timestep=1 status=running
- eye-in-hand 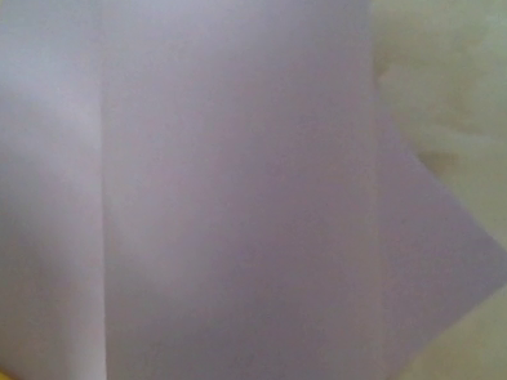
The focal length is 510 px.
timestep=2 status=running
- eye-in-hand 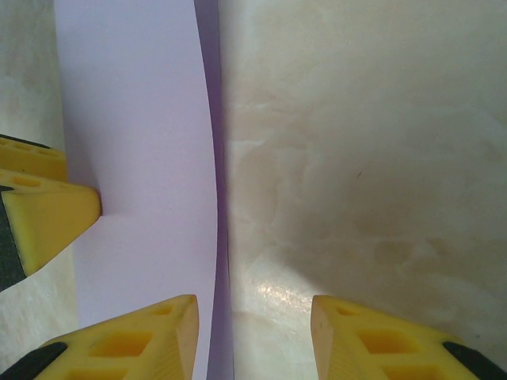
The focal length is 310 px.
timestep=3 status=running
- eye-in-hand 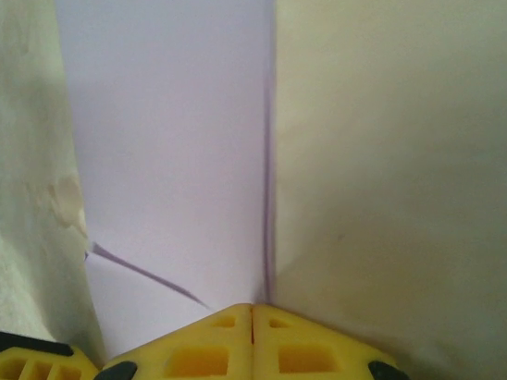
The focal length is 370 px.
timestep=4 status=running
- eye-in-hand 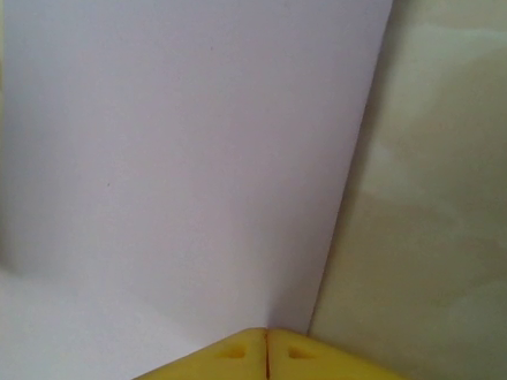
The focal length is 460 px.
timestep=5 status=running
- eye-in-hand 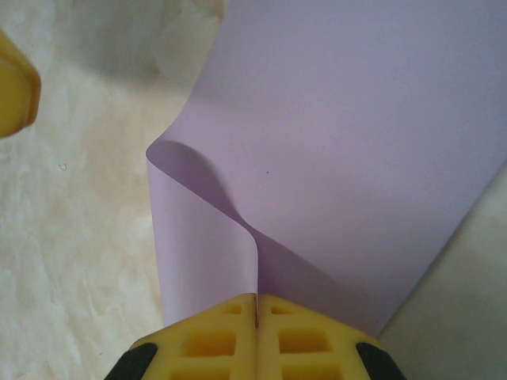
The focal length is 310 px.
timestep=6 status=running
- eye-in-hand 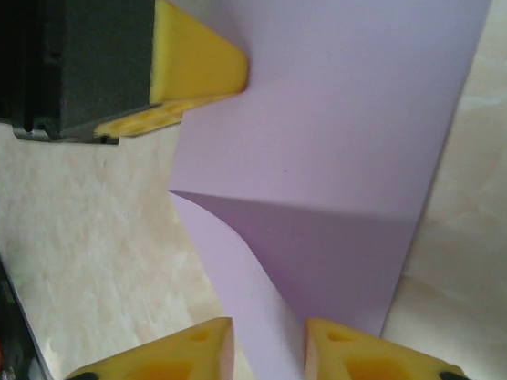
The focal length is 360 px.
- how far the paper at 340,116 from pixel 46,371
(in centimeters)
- 34.8 centimeters.
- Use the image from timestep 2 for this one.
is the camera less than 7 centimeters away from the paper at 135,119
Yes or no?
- No.
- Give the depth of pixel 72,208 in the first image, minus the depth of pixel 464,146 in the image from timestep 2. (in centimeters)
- 5.0 centimeters.
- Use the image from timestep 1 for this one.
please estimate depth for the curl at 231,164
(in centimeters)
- 5.8 centimeters.
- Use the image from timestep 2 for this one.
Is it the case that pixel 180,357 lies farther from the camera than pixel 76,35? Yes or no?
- No.
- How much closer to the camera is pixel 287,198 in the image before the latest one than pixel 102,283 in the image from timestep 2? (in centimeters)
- 8.4 centimeters.
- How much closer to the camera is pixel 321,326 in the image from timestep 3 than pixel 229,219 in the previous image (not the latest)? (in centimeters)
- 2.4 centimeters.
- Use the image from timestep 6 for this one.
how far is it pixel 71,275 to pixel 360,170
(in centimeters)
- 27.6 centimeters.
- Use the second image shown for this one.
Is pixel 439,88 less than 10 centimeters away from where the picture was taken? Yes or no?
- Yes.
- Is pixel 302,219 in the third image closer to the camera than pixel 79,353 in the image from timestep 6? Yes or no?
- Yes.
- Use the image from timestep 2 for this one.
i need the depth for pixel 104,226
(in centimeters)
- 16.9 centimeters.
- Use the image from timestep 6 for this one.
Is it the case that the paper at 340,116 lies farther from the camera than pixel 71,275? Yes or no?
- No.
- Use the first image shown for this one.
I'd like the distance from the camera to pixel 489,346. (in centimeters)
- 9.7 centimeters.
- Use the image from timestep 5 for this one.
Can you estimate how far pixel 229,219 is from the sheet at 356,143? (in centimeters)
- 4.6 centimeters.
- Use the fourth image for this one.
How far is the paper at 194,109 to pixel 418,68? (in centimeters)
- 4.4 centimeters.
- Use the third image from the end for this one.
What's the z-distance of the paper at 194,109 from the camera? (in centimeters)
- 9.2 centimeters.
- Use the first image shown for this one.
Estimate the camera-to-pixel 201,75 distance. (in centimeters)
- 5.8 centimeters.
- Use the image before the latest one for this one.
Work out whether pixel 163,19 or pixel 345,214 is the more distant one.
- Pixel 163,19.
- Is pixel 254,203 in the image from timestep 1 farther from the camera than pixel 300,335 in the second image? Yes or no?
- No.
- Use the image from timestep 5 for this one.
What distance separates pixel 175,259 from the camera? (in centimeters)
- 11.0 centimeters.
